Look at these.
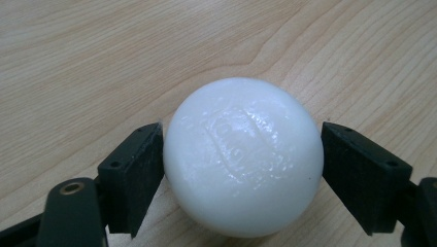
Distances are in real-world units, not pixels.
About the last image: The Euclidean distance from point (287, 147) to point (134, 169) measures 2 inches.
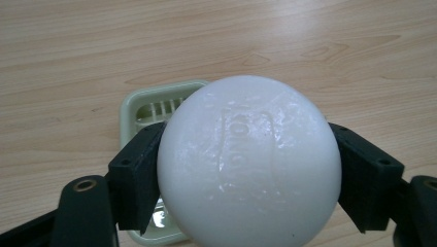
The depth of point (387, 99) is 9 inches.
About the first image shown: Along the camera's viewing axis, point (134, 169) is 3 inches out.
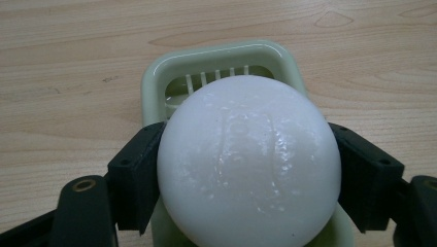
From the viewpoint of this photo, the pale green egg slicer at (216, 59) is 5 inches away.
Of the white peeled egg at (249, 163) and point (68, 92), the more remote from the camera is point (68, 92).
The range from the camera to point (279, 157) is 3 inches.
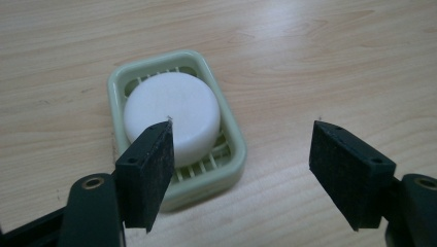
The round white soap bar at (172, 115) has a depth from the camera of 6 inches.
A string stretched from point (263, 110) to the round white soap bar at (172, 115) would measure 4 inches.
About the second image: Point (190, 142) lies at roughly 3 inches from the camera.
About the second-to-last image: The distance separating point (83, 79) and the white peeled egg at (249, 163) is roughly 5 inches.
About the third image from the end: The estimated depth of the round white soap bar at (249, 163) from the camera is 3 inches.
